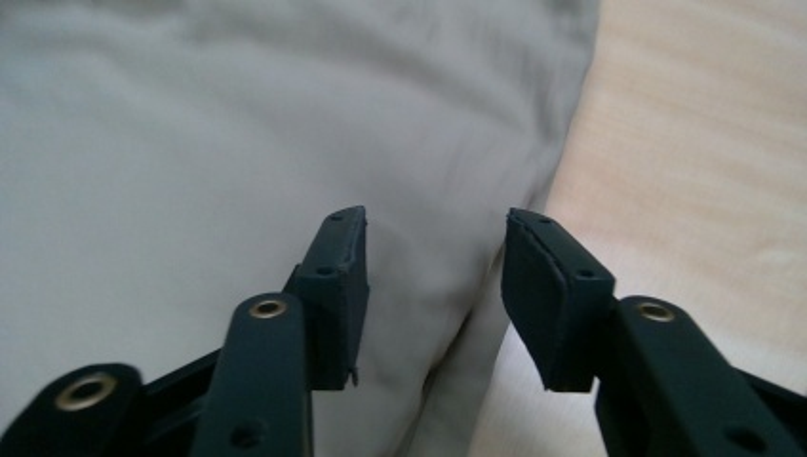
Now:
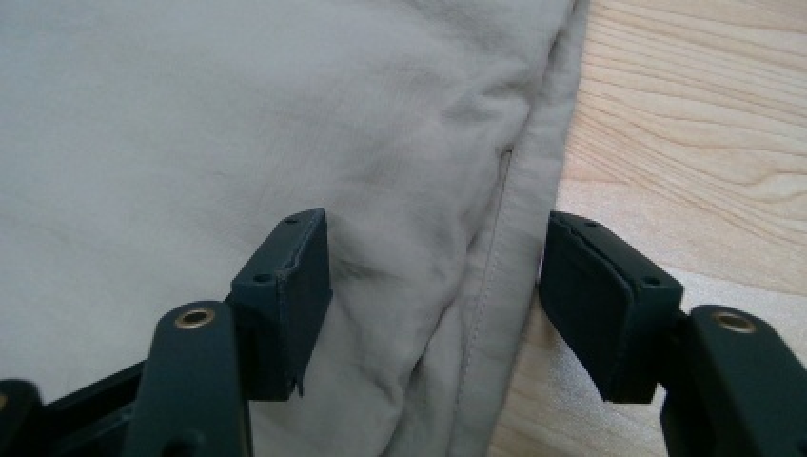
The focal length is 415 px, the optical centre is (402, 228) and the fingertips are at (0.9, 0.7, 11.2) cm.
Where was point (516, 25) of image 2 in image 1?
[540, 95]
